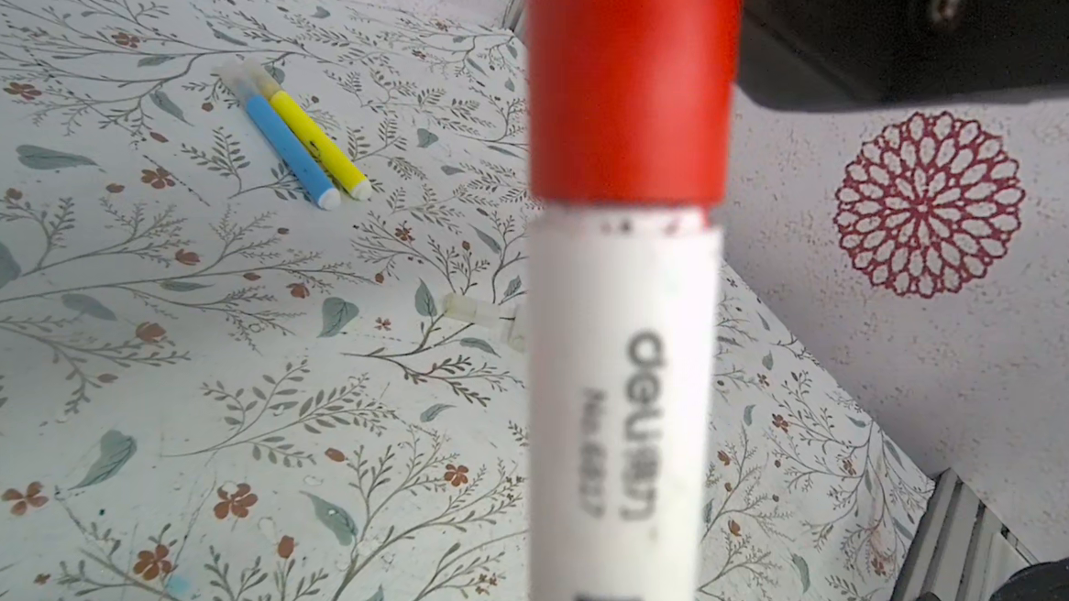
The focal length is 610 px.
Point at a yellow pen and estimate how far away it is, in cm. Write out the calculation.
Location: (306, 130)
Endpoints: (246, 67), (365, 195)
Span in pixels = sqrt((365 - 246)**2 + (195 - 67)**2) = 175 px
True span ~ 12.7 cm
Depth = focal length * true span / span in pixels = 610 * 12.7 / 175 = 44.3 cm
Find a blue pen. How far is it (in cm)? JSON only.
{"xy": [233, 72], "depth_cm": 44.6}
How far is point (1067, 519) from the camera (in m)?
0.606
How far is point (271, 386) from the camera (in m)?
0.314
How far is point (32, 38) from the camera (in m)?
0.375
